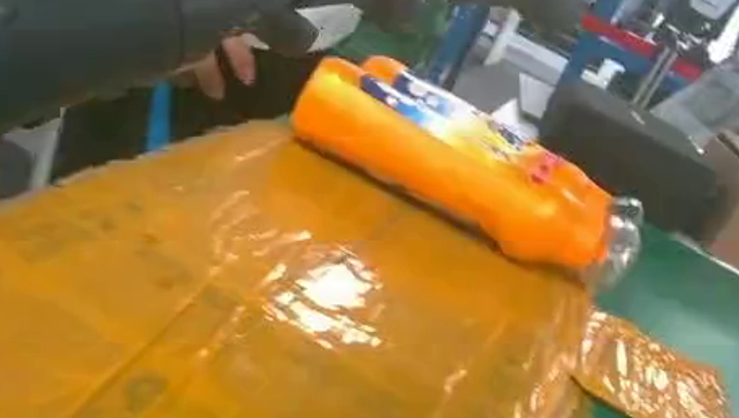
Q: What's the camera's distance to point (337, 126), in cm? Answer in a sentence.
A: From the look of it, point (337, 126) is 57.4 centimeters from the camera.
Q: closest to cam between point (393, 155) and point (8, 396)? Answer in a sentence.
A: Depth-wise, of point (393, 155) and point (8, 396), the nearer is point (8, 396).
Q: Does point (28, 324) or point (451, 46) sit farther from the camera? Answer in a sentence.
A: Measured from the camera, the farther of point (28, 324) and point (451, 46) is point (451, 46).
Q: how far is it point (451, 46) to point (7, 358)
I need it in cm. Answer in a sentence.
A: The distance from point (451, 46) to point (7, 358) is 300.5 centimeters.
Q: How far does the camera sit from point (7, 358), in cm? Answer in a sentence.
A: The depth of point (7, 358) is 28.3 centimeters.
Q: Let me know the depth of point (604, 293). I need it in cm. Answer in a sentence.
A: Measured from the camera, point (604, 293) is 61.4 centimeters away.
